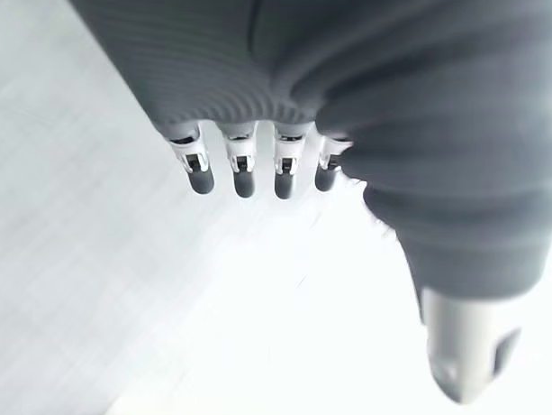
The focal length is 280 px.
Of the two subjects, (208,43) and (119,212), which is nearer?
(208,43)

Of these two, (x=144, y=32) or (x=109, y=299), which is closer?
(x=144, y=32)

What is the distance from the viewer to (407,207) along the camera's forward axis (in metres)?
0.061

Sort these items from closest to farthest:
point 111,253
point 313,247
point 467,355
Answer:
point 467,355, point 111,253, point 313,247

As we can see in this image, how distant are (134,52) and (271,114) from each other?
4.2cm

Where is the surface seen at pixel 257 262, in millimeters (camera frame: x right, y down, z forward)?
(-42, 133, 661)

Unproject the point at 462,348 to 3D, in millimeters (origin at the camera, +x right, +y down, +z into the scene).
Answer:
(61, 46, 88)

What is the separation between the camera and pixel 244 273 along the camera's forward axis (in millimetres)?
651

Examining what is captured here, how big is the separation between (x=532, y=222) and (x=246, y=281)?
2.095ft

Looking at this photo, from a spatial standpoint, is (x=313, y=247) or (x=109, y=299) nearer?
(x=109, y=299)

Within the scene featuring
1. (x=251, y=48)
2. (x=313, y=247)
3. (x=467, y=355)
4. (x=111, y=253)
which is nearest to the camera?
(x=251, y=48)

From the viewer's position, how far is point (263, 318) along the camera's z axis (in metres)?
0.661

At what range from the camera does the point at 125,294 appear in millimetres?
574

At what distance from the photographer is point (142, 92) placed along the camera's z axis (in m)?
0.091

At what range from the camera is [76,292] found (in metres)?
0.541

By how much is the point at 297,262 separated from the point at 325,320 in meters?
0.151

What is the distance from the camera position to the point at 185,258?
60.8 centimetres

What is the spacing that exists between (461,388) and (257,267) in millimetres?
578

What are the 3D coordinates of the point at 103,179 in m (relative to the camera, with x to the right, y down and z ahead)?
(-0.324, -0.050, 0.548)

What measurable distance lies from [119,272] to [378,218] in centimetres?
61.6

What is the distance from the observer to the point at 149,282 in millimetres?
589

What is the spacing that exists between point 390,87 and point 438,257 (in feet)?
0.125

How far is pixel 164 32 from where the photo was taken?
66 millimetres
